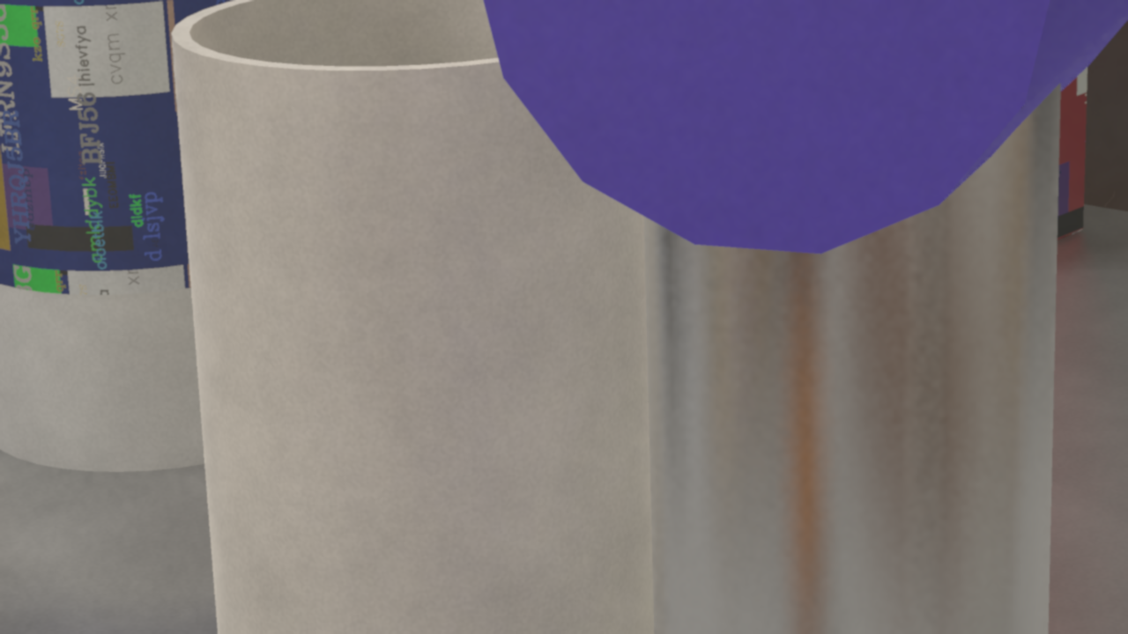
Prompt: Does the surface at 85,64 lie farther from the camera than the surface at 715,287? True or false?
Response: true

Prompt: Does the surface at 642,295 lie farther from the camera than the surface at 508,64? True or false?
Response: true

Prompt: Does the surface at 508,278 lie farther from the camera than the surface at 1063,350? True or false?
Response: false

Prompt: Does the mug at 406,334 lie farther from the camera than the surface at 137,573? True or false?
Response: false

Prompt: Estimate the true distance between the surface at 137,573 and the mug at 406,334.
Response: around 11.9 cm

